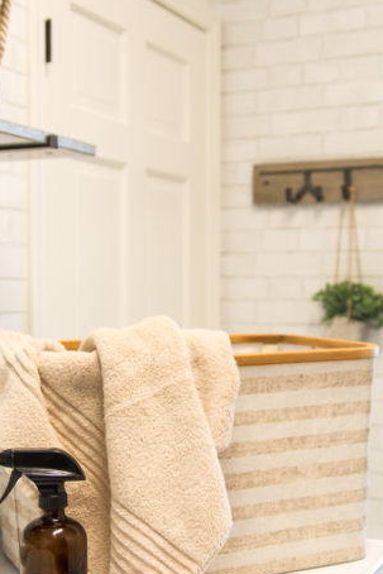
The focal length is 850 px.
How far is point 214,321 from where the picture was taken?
113 inches

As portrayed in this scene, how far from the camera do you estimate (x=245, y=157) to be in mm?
2883

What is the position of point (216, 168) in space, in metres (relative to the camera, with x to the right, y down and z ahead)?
(0.08, -0.40, 2.89)

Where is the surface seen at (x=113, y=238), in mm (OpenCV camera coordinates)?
(-218, -134, 2370)

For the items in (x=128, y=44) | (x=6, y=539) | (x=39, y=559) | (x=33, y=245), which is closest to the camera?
(x=39, y=559)

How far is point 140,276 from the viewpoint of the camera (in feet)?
8.16

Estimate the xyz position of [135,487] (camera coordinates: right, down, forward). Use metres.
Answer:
(-0.07, 0.24, 1.01)

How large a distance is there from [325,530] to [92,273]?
3.89 feet

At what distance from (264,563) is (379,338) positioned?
1.57 meters

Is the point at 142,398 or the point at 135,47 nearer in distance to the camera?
the point at 142,398

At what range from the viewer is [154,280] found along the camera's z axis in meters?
2.57

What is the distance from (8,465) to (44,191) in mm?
1172

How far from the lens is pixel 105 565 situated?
1.06 metres

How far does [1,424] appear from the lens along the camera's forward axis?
1053 millimetres

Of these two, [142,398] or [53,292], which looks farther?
[53,292]

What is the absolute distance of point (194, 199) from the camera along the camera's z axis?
9.14 feet

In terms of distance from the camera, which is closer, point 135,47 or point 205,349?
point 205,349

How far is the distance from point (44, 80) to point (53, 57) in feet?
0.25

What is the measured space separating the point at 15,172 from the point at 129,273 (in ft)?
1.83

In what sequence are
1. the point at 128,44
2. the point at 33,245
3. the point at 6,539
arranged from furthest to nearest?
the point at 128,44, the point at 33,245, the point at 6,539

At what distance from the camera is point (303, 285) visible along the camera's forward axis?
278 cm

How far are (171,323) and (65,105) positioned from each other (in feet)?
3.99

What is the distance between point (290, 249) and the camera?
2.81 metres
